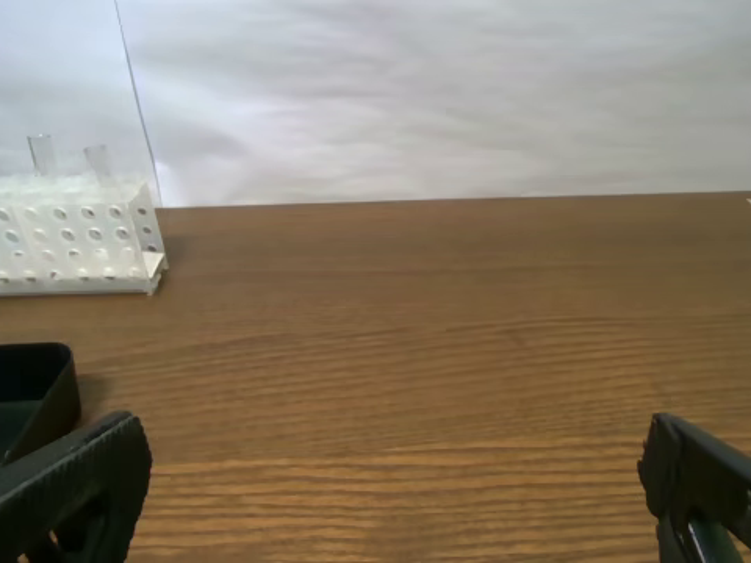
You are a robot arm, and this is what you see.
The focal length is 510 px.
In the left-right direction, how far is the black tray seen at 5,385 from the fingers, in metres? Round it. 0.26 metres to the left.
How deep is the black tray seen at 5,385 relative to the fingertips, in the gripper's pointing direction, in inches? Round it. 6 inches.
